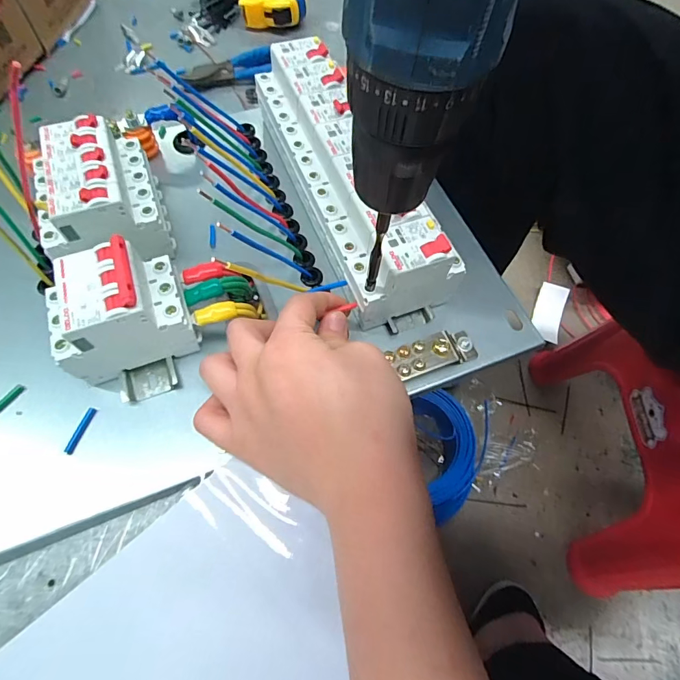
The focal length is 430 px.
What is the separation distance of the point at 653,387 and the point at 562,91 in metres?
0.38

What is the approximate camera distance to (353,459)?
0.20 meters

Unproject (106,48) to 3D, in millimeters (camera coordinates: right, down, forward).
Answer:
(-274, -342, 497)

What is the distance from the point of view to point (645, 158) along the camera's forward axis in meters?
0.33

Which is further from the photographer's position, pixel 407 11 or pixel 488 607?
pixel 488 607

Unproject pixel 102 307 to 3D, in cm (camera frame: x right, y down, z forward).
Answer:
(-13.2, -1.8, 24.1)

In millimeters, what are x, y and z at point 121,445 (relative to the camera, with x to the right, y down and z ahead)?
(-140, 68, 280)

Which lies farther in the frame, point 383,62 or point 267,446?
point 267,446

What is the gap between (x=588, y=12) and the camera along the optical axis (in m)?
0.29

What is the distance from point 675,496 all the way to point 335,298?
1.556ft

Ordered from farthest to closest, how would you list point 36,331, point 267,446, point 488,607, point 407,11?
point 488,607, point 36,331, point 267,446, point 407,11

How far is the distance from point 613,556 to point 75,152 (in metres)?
0.72

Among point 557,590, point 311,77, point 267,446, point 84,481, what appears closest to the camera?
point 267,446

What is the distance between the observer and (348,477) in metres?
0.19

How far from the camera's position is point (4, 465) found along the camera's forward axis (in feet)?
0.89

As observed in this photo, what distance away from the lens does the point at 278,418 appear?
0.23m

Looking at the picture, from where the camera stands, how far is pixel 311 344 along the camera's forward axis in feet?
0.75

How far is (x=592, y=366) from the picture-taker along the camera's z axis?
0.65 m

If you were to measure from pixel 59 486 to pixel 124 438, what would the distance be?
1.74 inches

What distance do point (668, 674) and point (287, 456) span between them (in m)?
0.72

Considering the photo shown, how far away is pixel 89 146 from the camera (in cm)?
29.6

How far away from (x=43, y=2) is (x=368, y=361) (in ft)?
1.86

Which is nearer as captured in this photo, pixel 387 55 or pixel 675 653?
pixel 387 55
